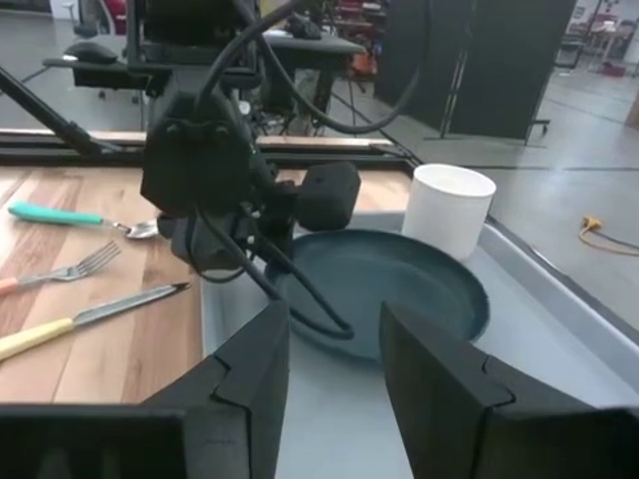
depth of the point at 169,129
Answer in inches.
8.7 in from the camera.
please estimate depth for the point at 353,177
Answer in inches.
I'd estimate 14.1 in.
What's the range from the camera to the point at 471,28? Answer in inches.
145.5 in or so.
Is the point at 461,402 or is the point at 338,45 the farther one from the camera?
My answer is the point at 338,45.
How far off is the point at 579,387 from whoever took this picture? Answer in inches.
Approximately 14.1 in.
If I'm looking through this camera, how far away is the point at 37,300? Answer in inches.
Estimated at 14.3 in.
